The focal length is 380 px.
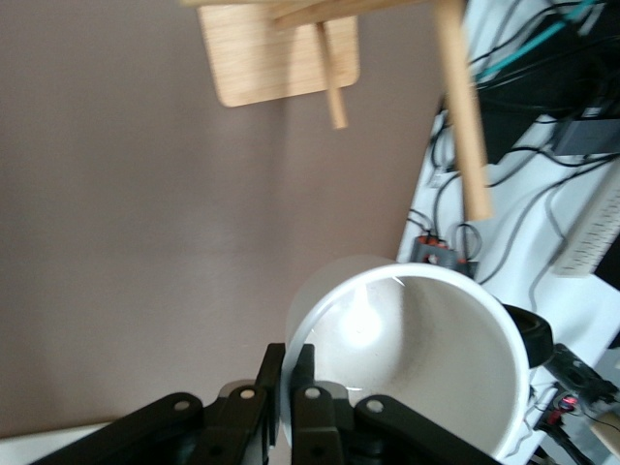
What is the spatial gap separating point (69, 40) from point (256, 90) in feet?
0.589

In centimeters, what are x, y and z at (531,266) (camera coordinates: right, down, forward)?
(42.2, 5.8, 72.1)

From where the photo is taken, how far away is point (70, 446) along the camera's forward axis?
9.4 centimetres

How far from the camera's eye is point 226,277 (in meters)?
0.529

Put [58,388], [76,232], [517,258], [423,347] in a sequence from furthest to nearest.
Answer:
[517,258], [58,388], [76,232], [423,347]

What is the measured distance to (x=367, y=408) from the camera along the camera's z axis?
0.109m

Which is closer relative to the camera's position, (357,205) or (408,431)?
(408,431)

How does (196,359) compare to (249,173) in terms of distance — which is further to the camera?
(196,359)

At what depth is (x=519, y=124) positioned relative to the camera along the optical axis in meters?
0.514

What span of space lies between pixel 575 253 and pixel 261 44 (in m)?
0.677

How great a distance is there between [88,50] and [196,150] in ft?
0.446

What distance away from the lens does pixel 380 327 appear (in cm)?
22.8

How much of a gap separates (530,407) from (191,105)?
3.689 feet

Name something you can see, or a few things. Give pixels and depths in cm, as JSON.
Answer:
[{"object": "cup", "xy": [417, 377], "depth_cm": 21.5}]

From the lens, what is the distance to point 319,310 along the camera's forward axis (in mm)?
140

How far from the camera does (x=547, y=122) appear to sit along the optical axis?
547mm

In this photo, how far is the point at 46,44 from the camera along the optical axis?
0.347 m

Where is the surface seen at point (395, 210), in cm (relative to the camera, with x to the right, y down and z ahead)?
(12.3, -3.9, 55.9)
